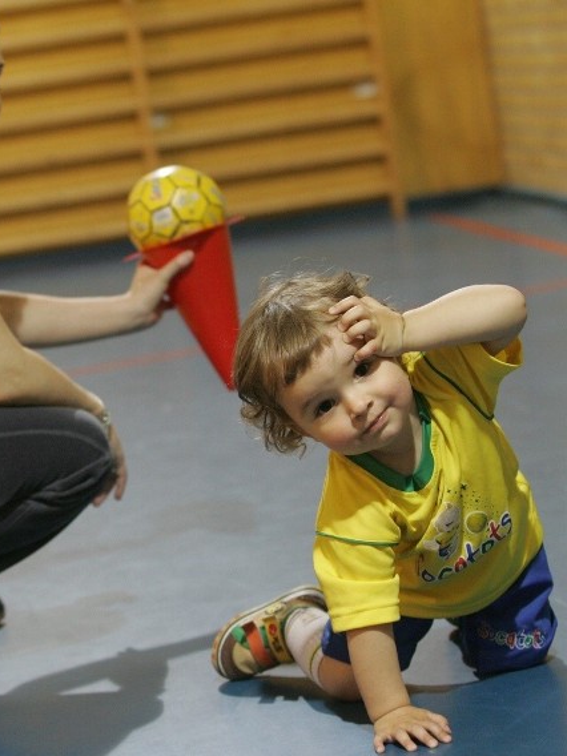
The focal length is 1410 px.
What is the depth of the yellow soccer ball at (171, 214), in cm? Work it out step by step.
Opposite edges: (127, 220), (220, 187)
Actual size ≈ 18.4 cm
Size in pixels = √((220 − 127)² + (220 − 187)²) = 99 px
Depth = focal length × actual size / size in pixels = 1410 × 18.4 / 99 = 262.1 cm
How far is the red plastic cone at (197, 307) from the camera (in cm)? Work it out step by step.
Opposite edges: (182, 239), (233, 389)
Actual size ≈ 29.9 cm
Size in pixels = √((233 − 182)² + (389 − 239)²) = 158 px
Depth = focal length × actual size / size in pixels = 1410 × 29.9 / 158 = 266.8 cm
